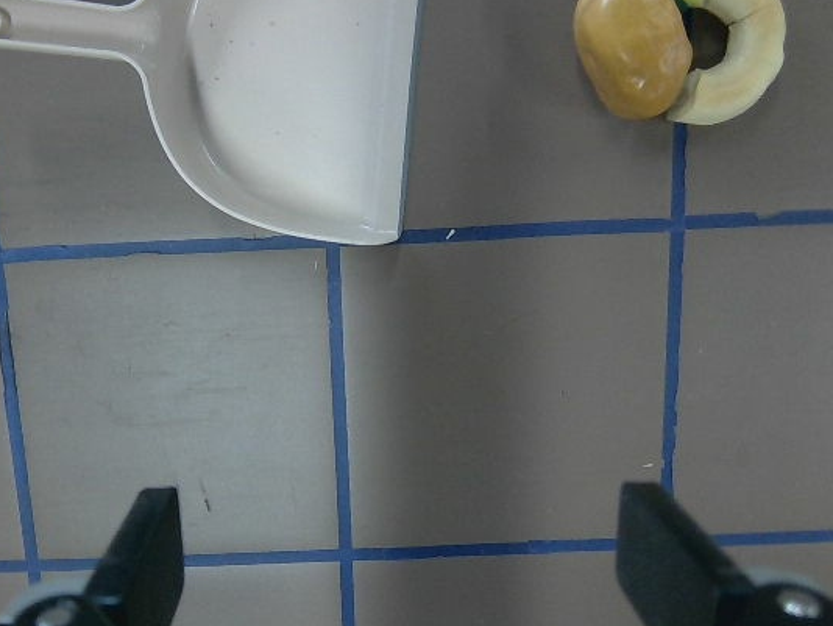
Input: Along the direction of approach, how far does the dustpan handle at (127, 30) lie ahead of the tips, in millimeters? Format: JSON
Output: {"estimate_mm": 301}
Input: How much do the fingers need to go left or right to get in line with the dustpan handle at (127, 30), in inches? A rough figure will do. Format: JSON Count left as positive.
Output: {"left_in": 6}
